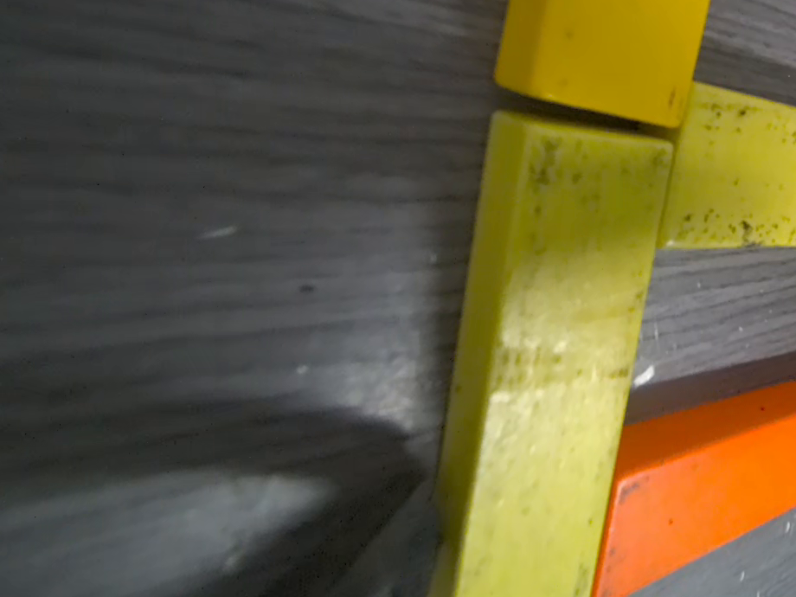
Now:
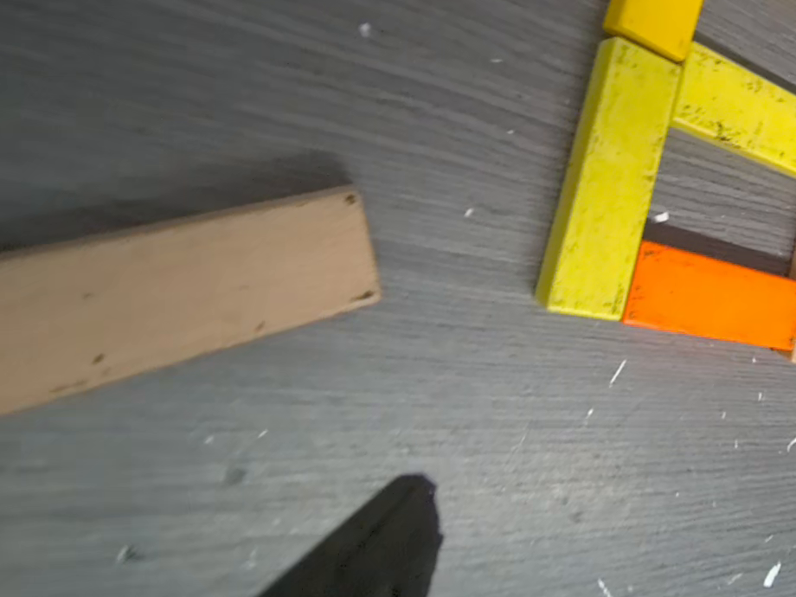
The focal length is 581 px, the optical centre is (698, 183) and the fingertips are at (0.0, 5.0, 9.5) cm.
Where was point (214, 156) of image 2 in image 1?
out of view
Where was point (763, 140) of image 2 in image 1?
out of view
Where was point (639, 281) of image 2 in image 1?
[616, 539]
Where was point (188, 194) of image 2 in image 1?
out of view
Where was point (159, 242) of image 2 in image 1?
out of view
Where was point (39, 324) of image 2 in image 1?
out of view
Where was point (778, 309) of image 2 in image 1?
out of view
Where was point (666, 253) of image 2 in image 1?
[658, 472]
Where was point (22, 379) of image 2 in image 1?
out of view
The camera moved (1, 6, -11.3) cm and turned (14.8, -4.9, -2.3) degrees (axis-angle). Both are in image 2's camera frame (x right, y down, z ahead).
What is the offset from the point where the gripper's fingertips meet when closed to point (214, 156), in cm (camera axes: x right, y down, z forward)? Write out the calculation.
In image 1: out of view, so can't triangulate
Estimated depth ≈ 14.9 cm
Right of the camera = (x - centre x) · depth / focal length = (214 - 698) · 14.9 / 581 = -12.4 cm
Down from the camera = (y - centre y) · depth / focal length = (156 - 183) · 14.9 / 581 = -0.7 cm
From the fingertips = (right, down, depth) - fingertips = (-12.4, -0.7, 14.9) - (0.0, 5.0, 9.5) = (-12.4, -5.7, 5.4) cm
Is that point where the fingertips would close? no
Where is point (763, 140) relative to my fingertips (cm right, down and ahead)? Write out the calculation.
In image 1: out of view, so can't triangulate
Estimated depth ≈ 24.0 cm
Right of the camera = (x - centre x) · depth / focal length = (763 - 698) · 24.0 / 581 = 2.7 cm
Down from the camera = (y - centre y) · depth / focal length = (140 - 183) · 24.0 / 581 = -1.8 cm
From the fingertips = (right, down, depth) - fingertips = (2.7, -1.8, 24.0) - (0.0, 5.0, 9.5) = (2.7, -6.8, 14.5) cm
Is that point where the fingertips would close? no
